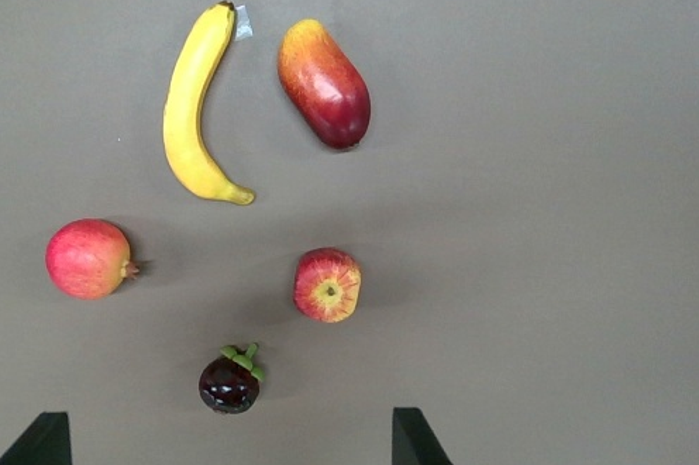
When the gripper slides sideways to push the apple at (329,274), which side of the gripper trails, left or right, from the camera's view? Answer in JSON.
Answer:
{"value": "left"}
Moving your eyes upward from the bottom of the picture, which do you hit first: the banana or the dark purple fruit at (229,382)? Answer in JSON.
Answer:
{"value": "the dark purple fruit"}
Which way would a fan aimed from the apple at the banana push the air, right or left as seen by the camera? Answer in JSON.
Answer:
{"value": "left"}
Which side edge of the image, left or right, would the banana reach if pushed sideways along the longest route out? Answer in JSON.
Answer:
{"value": "right"}
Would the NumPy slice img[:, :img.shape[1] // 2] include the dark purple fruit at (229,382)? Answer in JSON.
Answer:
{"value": "yes"}
